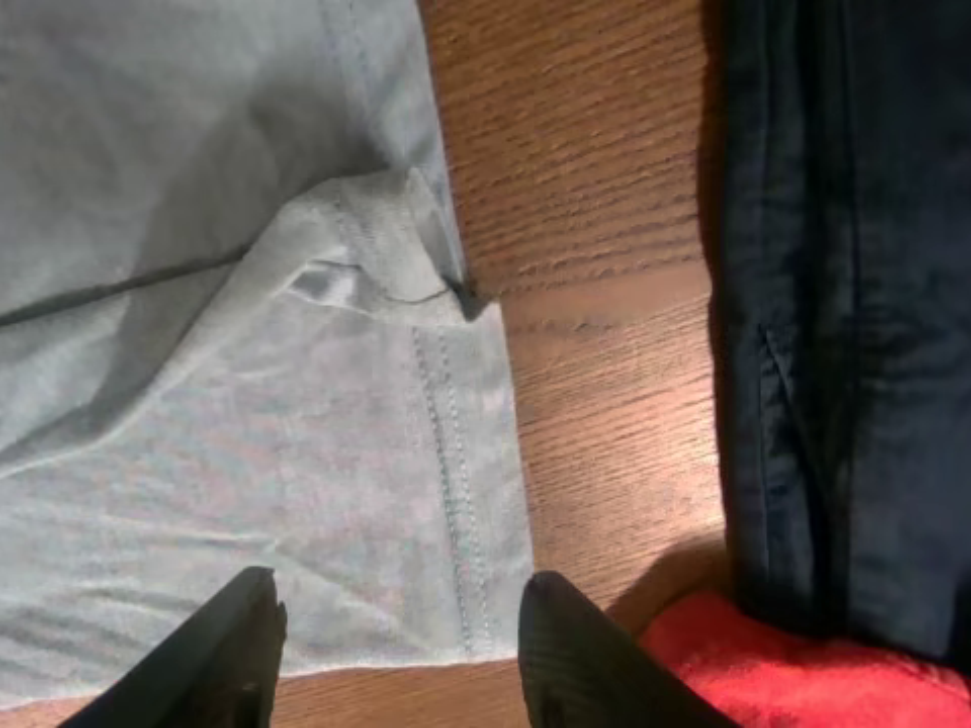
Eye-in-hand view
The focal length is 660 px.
- Is 60 millimeters more than the distance from the fingertips to the cloth at pixel [883, 92]?
- no
